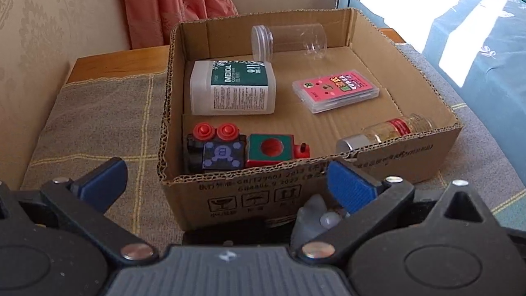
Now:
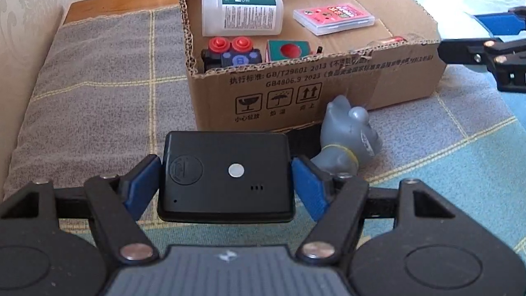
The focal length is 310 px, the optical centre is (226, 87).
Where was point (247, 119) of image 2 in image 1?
[223, 214]
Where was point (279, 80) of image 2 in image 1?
[251, 185]
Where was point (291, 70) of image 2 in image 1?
[264, 178]
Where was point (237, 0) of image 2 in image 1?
[227, 80]
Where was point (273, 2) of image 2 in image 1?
[265, 82]
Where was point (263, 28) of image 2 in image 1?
[254, 109]
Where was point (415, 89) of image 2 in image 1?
[412, 176]
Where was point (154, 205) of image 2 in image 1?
hidden
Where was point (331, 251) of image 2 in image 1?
on the gripper
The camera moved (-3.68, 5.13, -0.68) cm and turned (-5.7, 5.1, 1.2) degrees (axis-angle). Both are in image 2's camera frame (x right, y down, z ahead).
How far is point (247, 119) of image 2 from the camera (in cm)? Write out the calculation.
Same point in image 1: (223, 214)
Lens distortion: too large to triangulate
Depth ≈ 23.9 cm
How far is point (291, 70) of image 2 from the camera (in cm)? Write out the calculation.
Same point in image 1: (264, 178)
Lens distortion: small
With the camera's turn undone = (264, 178) rotated by (5.7, -5.1, -1.2) degrees = (237, 144)
Parallax in y = 144 − 70 = 74 px
Pixels from centre = 144 − 87 = 57 px
Depth = (focal length × move down − pixels from centre × move ahead) ÷ parallax = (310 × 5.13 − 57 × (-0.68)) ÷ 74 = (1590.3 − (-38.76)) ÷ 74 = 1629.06 ÷ 74 = 22.0 cm
